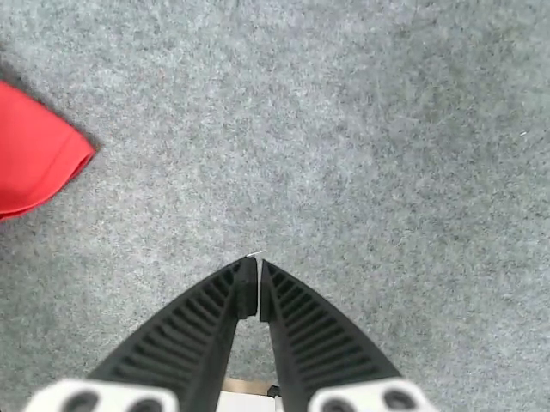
The distance between the lens and the red shirt near 34,164 is 23.5 cm.
The scene depth at pixel 27,273 is 25.4 cm.
Relative to the camera, pixel 120,97 sits at a depth of 23.0 cm.
The vector from pixel 120,97 to the red shirt near 34,164 has a length of 6.7 cm.
